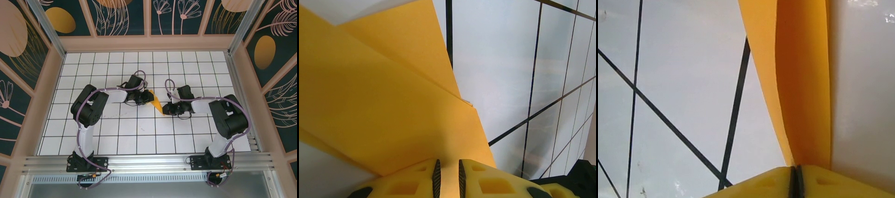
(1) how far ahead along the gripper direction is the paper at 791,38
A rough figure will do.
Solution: 0.02 m
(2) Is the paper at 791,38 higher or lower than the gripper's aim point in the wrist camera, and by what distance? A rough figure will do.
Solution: 0.04 m up
